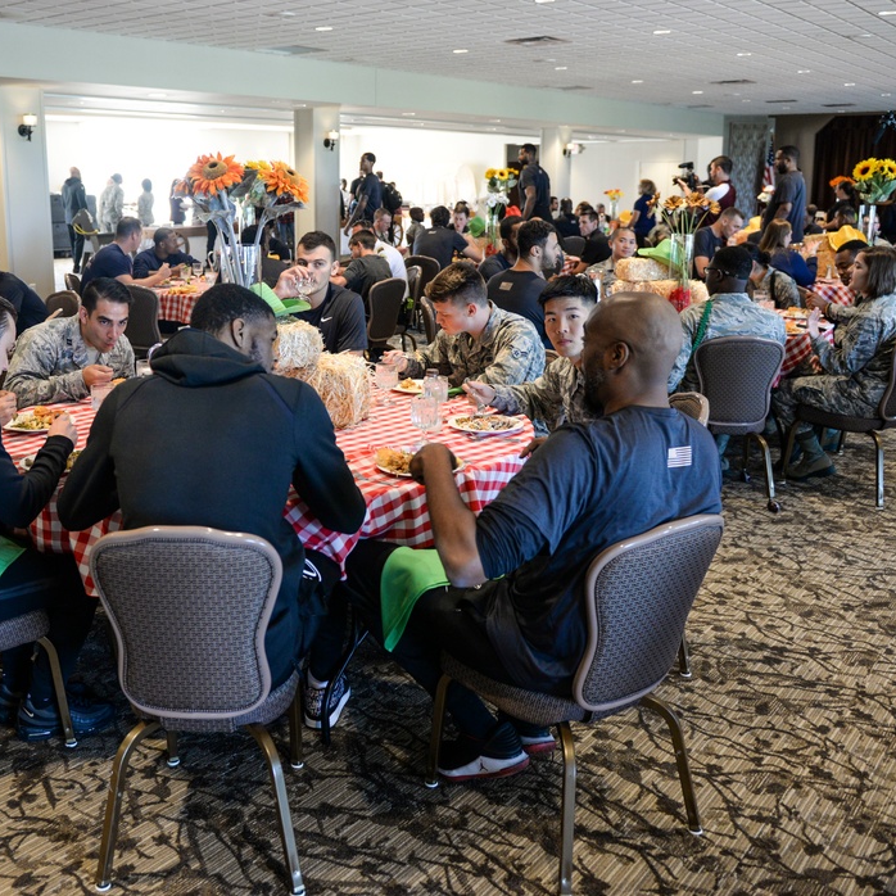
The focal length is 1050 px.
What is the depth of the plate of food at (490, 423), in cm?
330.7
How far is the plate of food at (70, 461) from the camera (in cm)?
299.0
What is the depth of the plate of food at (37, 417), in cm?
344.1
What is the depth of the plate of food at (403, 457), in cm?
287.9
